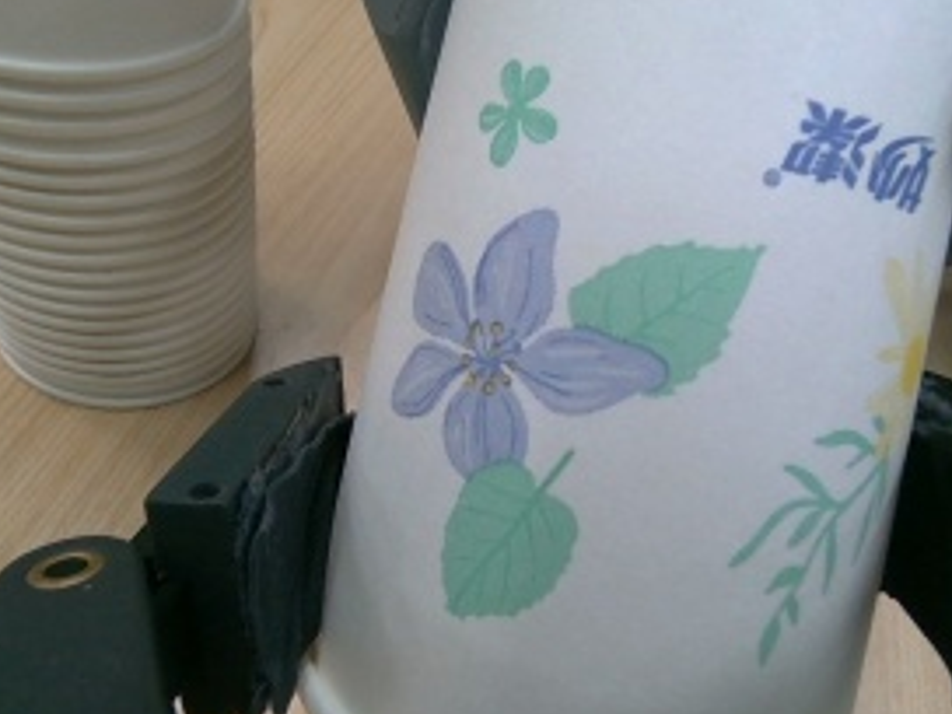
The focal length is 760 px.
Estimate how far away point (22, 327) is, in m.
0.19
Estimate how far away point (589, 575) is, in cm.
6.7
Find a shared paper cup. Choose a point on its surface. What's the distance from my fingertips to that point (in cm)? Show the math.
Where the fingertips would meet: at (582, 449), depth ≈ 11.4 cm
Shared paper cup: at (652, 400), depth ≈ 6.4 cm
Ahead = object depth − fingertip depth = 6.4 − 11.4 = -5.0 cm
Right of the fingertips ≈ 0.2 cm
Down from the fingertips ≈ -0.7 cm
Total distance = √(ahead² + right² + down²) = √((-5.0)² + 0.2² + (-0.7)²) = 5.1 cm
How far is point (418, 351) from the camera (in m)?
0.07
